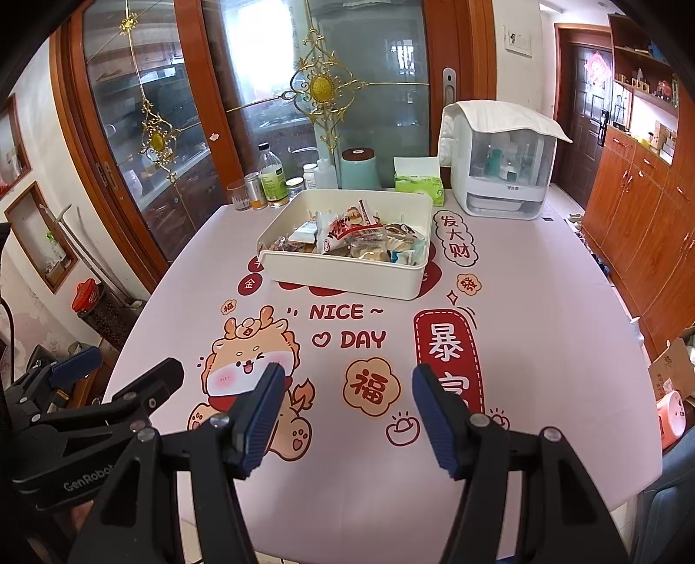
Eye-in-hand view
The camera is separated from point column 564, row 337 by 352 millimeters.
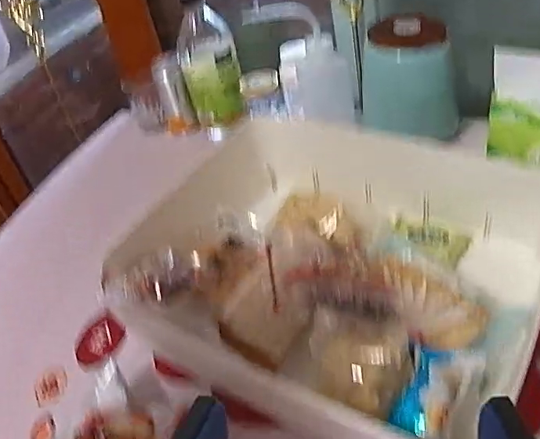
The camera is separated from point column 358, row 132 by 416 millimeters.
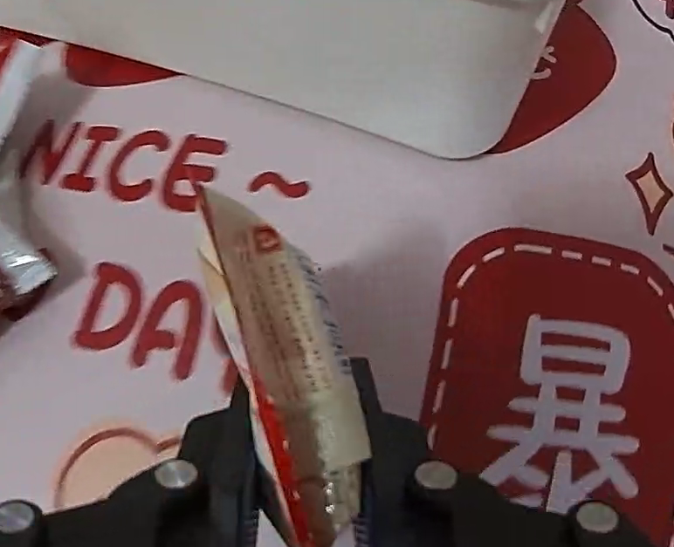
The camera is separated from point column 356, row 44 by 138 millimeters.
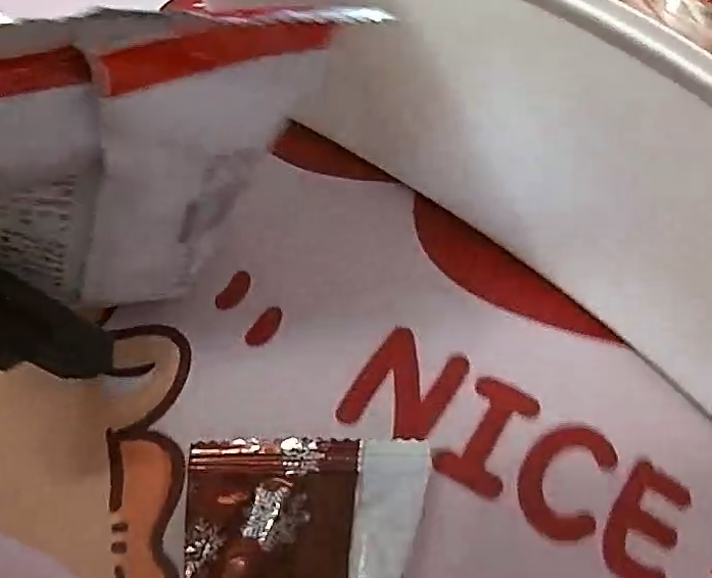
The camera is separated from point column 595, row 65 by 114 millimeters.
